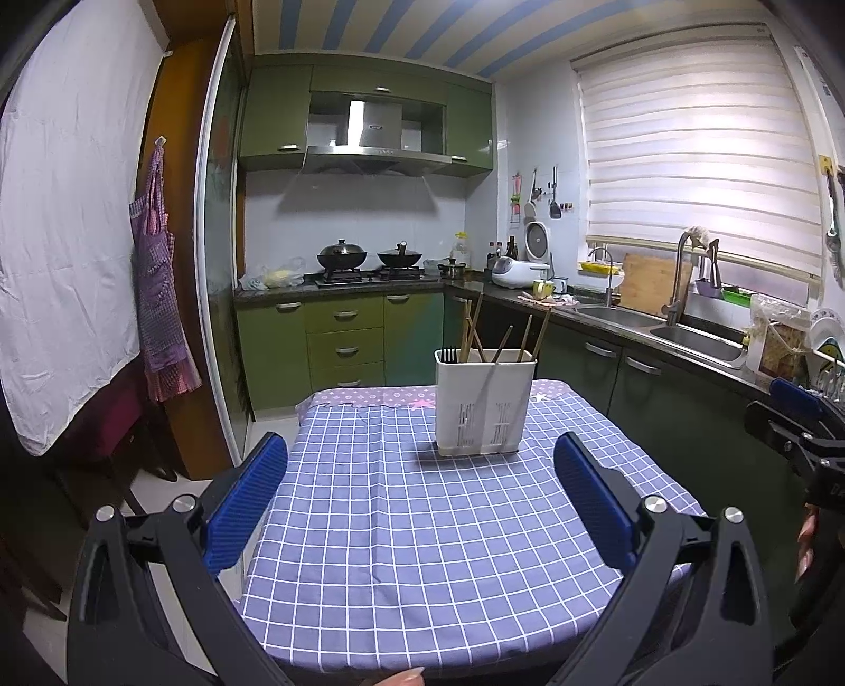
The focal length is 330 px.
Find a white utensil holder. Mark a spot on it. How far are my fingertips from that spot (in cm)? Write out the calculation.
Where the fingertips would meet: at (419, 430), depth ~ 13.1 cm
White utensil holder: at (482, 401), depth ~ 45.9 cm
Forward = object depth - fingertip depth = 45.9 - 13.1 = 32.8 cm
Right of the fingertips ~ 9.1 cm
Down from the fingertips ~ 4.6 cm
Straight-line distance = sqrt(forward**2 + right**2 + down**2) = sqrt(32.8**2 + 9.1**2 + 4.6**2) = 34.3 cm
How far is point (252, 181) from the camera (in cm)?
186.2
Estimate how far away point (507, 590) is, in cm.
25.3
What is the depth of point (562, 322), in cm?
116.7
